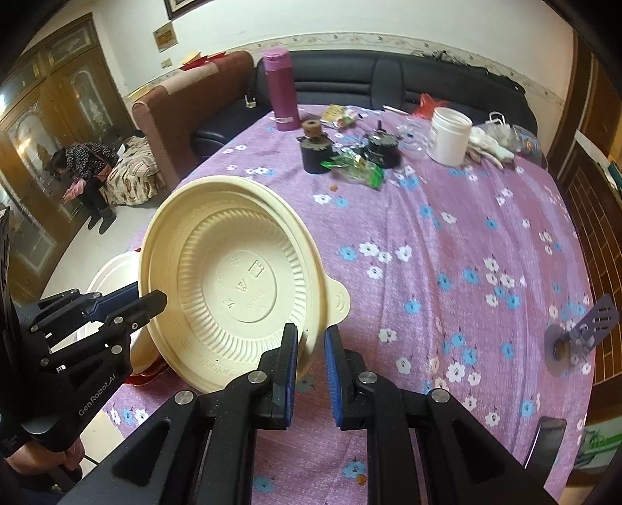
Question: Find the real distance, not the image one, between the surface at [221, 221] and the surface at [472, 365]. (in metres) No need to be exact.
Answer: roughly 0.30 metres

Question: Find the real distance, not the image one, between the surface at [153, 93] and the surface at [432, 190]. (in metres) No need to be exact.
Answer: roughly 1.38 metres

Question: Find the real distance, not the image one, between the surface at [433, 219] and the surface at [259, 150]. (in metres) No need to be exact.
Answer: roughly 0.39 metres

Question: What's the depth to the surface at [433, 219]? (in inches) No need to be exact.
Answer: 12 inches.

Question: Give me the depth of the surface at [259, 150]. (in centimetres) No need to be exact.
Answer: Around 49 centimetres.

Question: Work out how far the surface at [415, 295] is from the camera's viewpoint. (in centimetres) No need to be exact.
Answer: Maybe 27 centimetres.

